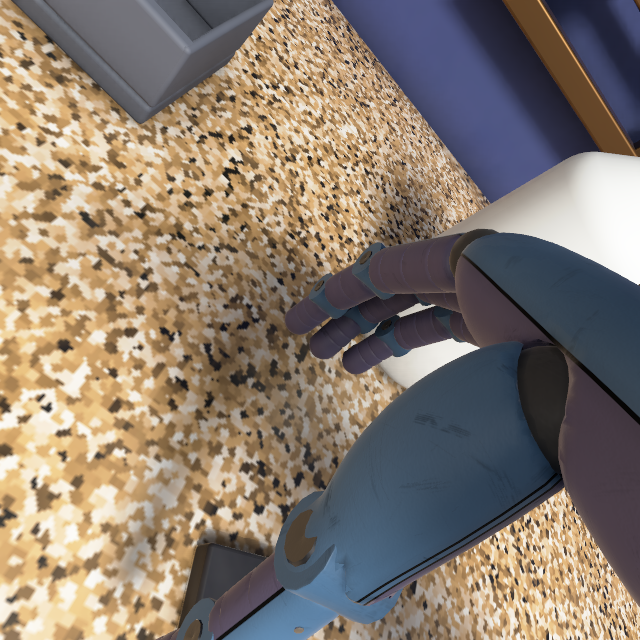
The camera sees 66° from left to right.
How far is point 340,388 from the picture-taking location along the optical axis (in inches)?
11.44

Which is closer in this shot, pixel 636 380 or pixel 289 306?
pixel 636 380

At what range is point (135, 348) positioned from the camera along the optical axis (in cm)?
21.2

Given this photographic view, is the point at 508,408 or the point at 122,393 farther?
the point at 122,393

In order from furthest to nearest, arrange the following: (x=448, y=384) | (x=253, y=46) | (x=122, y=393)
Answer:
(x=253, y=46), (x=122, y=393), (x=448, y=384)

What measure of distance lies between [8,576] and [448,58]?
0.55 metres

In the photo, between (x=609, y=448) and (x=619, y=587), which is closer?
(x=609, y=448)

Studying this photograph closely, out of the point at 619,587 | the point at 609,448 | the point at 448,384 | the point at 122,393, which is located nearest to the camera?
the point at 609,448

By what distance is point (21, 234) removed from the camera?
198 millimetres

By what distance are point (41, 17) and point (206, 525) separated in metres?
0.25

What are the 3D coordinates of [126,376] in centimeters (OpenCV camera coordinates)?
(-8.0, 2.3, 20.5)

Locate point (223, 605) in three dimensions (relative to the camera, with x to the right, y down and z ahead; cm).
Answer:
(-2.2, 6.5, 11.2)

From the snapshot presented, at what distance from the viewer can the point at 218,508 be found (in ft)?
0.69

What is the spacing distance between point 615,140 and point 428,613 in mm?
450

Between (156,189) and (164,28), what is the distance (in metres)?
0.07

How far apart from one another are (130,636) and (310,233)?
0.24 m

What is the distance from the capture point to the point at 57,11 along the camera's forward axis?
232mm

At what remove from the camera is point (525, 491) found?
0.269ft

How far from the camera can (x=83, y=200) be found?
22.3cm

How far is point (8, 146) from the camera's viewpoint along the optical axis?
208mm

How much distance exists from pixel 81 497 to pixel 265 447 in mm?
85

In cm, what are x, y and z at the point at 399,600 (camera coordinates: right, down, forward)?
(4.2, 14.7, 25.9)

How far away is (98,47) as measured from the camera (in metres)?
0.24
